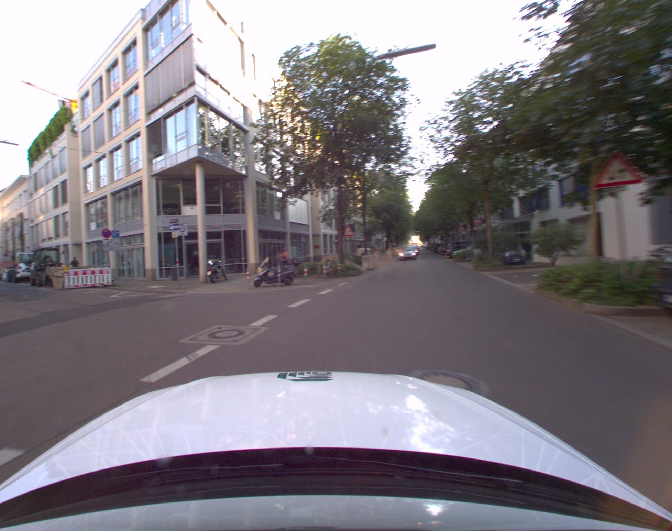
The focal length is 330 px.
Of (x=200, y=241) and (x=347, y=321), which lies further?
(x=200, y=241)

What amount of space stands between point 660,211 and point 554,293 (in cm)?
1104

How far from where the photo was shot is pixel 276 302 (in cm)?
959

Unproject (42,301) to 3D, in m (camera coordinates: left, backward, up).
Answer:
(11.66, -12.07, -1.43)

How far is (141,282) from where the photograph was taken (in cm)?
1906

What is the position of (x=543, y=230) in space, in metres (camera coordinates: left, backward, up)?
(-17.04, -29.77, 2.96)

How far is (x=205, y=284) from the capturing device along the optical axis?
16408 mm

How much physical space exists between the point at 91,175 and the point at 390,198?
111ft

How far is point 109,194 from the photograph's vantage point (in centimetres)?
2305

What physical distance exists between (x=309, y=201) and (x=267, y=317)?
27.7 meters

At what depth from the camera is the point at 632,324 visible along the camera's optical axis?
252 inches

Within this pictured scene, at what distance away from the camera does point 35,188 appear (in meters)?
37.8

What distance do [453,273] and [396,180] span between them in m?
10.2

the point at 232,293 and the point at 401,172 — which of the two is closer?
the point at 232,293

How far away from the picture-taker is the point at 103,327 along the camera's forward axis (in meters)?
6.99

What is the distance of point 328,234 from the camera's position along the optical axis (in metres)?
41.4

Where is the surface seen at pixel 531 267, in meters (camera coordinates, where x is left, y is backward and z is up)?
(-10.30, -19.22, -0.03)

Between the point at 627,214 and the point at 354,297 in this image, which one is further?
the point at 627,214

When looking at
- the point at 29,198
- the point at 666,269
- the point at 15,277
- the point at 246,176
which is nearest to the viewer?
the point at 666,269

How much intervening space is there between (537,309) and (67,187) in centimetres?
3807

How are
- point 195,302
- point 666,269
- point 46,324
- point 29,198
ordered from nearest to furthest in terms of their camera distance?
point 666,269, point 46,324, point 195,302, point 29,198

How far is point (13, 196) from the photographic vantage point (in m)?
46.2

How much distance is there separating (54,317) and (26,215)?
48.2 m
